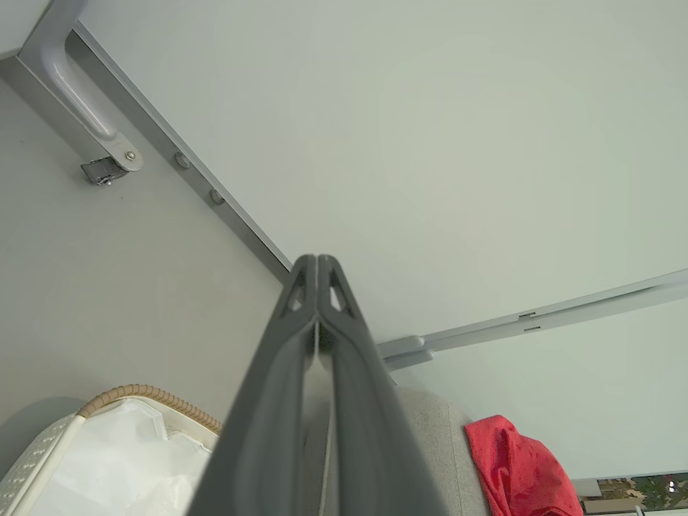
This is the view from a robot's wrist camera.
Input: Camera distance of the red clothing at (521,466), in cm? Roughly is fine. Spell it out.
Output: fifty-eight centimetres
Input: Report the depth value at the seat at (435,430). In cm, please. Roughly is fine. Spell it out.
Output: fifty-nine centimetres
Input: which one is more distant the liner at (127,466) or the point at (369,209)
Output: the point at (369,209)
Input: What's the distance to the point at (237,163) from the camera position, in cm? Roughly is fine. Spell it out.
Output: sixty-three centimetres
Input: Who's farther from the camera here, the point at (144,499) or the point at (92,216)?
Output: the point at (92,216)
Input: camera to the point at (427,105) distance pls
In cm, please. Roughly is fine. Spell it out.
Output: fifty-four centimetres
